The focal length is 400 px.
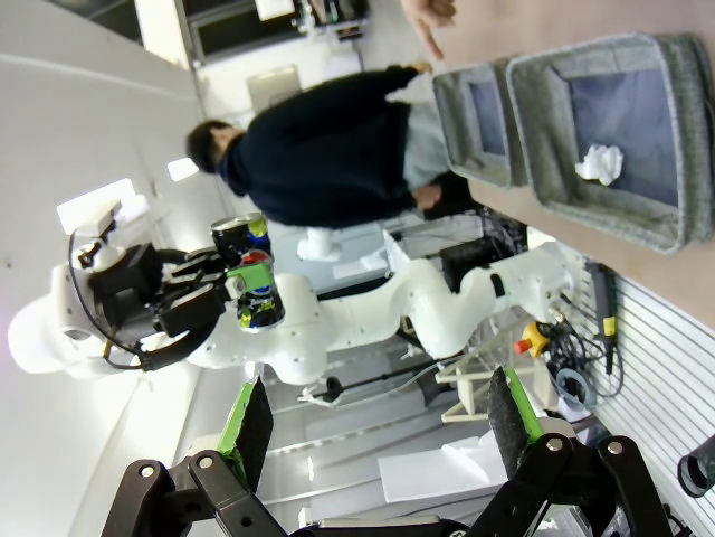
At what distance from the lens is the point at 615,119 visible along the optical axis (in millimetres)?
417

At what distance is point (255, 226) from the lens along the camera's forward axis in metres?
0.369

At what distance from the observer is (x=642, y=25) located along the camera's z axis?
303 mm

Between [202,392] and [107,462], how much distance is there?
139.9 cm

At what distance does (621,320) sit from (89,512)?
7.157 ft

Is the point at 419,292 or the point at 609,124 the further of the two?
the point at 419,292

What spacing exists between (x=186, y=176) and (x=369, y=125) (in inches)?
148.49

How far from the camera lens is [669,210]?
37.0cm

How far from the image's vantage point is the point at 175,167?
3.980 metres

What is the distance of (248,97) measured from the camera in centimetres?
528.0

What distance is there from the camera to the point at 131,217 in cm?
281.8

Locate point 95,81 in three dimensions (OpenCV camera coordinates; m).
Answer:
(-2.099, -1.620, 2.564)

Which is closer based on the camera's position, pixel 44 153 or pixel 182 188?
pixel 44 153

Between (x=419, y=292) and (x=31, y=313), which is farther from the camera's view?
(x=419, y=292)

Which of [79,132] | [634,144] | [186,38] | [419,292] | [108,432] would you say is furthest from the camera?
[186,38]

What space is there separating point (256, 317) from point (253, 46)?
5856mm

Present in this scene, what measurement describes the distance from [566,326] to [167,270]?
2.814 feet

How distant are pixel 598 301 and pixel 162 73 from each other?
508.9 centimetres

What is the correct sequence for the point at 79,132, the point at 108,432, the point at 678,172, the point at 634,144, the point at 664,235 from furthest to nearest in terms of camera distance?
the point at 79,132
the point at 108,432
the point at 634,144
the point at 664,235
the point at 678,172

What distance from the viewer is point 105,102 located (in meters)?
2.707

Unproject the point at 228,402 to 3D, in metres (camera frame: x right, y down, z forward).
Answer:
(-1.161, 1.118, 3.557)

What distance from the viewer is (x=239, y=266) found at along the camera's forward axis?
14.15 inches

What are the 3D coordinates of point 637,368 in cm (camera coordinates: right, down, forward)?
(58.6, 18.1, 69.1)
